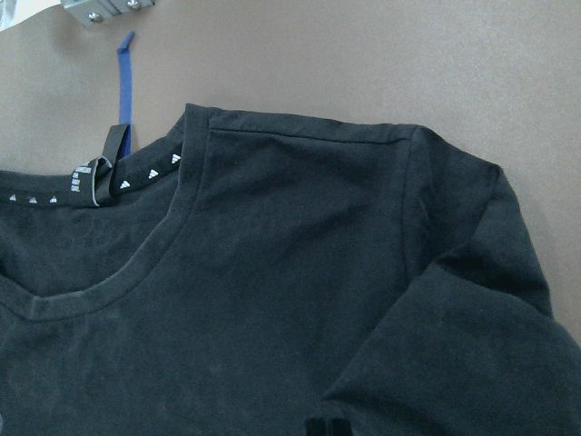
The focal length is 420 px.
### From this vantage point, how far off is the spot at pixel (308, 89)?
around 0.261 m

### Depth check: is the spot at pixel (158, 127) in front of the spot at pixel (408, 219) from the camera's point of view? True or false?
false

### How far away does the spot at pixel (123, 315) sit from the point where this was shot?
around 0.254 m

### Depth to the spot at pixel (452, 364), please.
around 0.179 m

### what depth is the spot at pixel (134, 237) at
around 0.266 m

### Give the depth of the spot at pixel (270, 339) relative to the camera.
around 0.228 m

### Tell me how far it is between the spot at pixel (270, 339) and the spot at pixel (308, 89).
around 0.151 m

